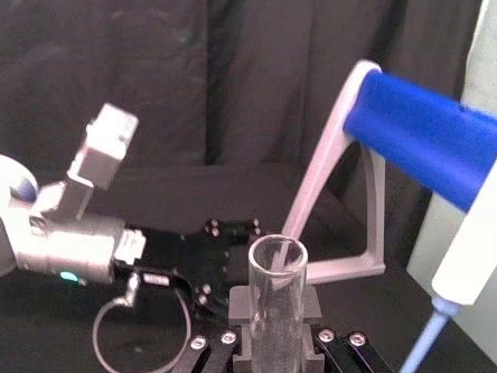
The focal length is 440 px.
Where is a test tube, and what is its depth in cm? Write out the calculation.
Position in the image: (277, 255)
Opposite edges: (251, 313), (302, 313)
Span in the image = 302 - 251 = 51 px
True span: about 1.6 cm
Depth = focal length * true span / span in the image = 440 * 1.6 / 51 = 13.8 cm
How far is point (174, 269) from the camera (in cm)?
37.8
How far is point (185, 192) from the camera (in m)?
0.760
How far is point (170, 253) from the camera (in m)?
0.389
